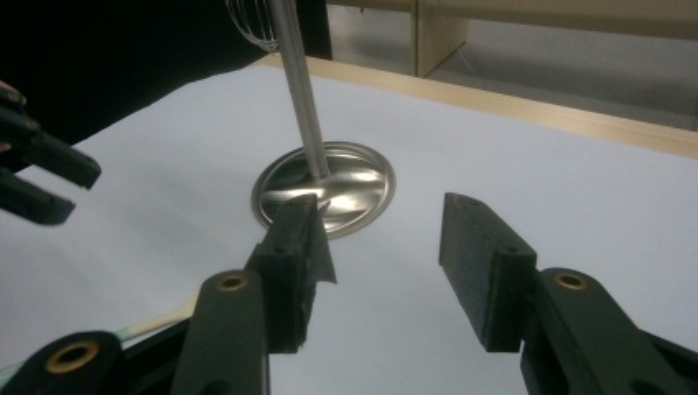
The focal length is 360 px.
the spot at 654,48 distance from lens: 187 centimeters
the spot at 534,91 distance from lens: 175 centimeters
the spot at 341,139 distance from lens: 41 centimeters
